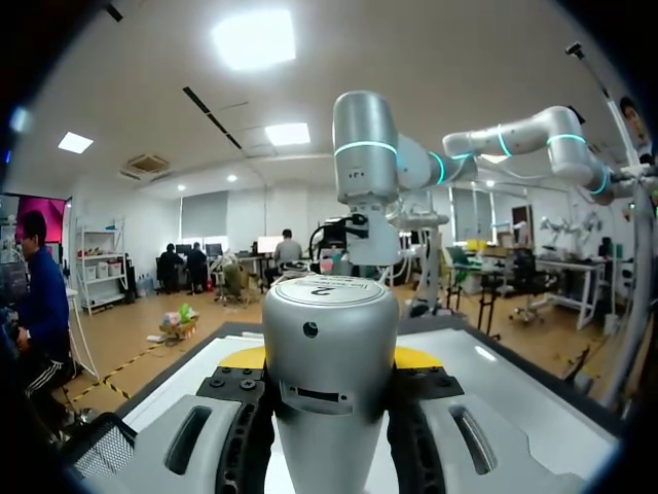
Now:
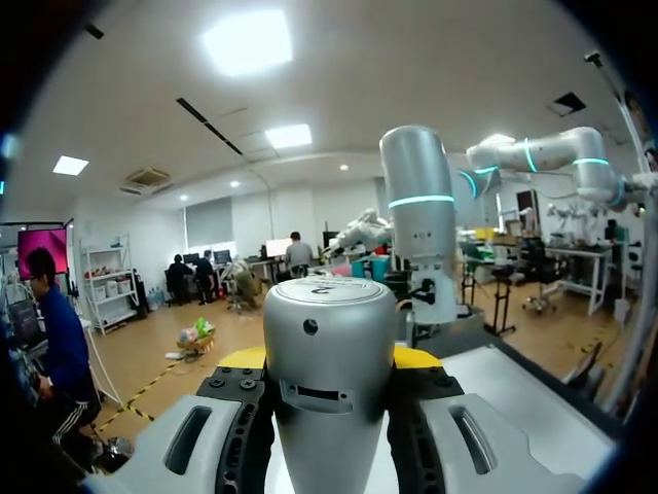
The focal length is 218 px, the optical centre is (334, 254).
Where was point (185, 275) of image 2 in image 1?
[176, 264]
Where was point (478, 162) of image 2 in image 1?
[453, 149]
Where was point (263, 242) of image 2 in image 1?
[255, 238]
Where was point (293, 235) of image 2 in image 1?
[285, 232]
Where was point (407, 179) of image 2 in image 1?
[347, 131]
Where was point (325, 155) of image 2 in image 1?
[322, 156]
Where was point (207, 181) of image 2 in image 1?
[205, 173]
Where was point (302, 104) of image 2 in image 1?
[302, 103]
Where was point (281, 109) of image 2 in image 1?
[281, 106]
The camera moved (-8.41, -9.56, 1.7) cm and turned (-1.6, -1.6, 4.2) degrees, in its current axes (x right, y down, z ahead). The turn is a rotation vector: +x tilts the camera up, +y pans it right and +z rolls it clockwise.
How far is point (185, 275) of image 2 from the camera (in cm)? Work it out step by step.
Same point in image 1: (176, 264)
Lens distortion: too large to triangulate
Depth by eye ≈ 411.2 cm
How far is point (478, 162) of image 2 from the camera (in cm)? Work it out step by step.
Same point in image 1: (453, 149)
Lens distortion: too large to triangulate
Depth by eye ≈ 52.6 cm
